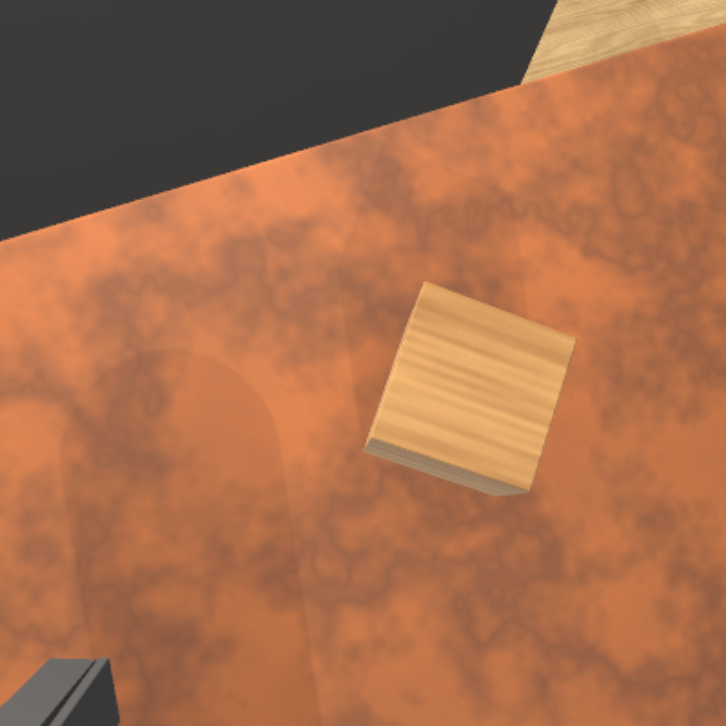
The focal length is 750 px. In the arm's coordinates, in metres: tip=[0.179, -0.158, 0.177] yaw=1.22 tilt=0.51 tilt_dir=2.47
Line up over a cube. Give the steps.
Cube: at (470, 394)
Where the gripper would land: (382, 589)
Gap right in the image: about 0.021 m
Gap up in the image: about 0.063 m
Image right, in the arm's axes = (cos(yaw), sin(yaw)) = (cos(1.22), sin(1.22)) = (0.344, 0.939)
Image up, in the arm's axes = (-sin(yaw), cos(yaw)) = (-0.939, 0.344)
Move = gap right * image right + gap up * image up = 0.021 * (0.344, 0.939) + 0.063 * (-0.939, 0.344) = (-0.052, 0.041) m
Target = tip + move = (0.179, -0.158) + (-0.052, 0.041) = (0.127, -0.117) m
Distance to move = sqrt((-0.052)^2 + 0.041^2) = 0.066 m
Lined up before moving (within 0.02 m)? 0.066 >= 0.02, so no
